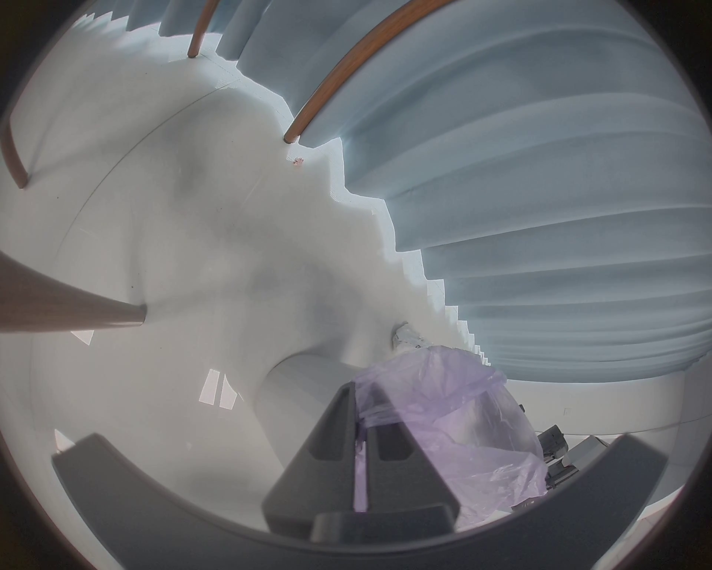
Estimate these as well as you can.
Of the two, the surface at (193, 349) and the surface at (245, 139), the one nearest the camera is the surface at (193, 349).
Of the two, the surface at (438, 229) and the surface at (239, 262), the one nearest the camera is the surface at (239, 262).
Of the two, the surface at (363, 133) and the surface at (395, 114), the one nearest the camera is the surface at (395, 114).
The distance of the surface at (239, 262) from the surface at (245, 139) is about 24.0 cm.
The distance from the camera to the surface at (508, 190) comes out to 29.8 cm.
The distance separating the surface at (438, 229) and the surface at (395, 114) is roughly 27.2 cm.
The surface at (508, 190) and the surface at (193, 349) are 61.8 cm apart.
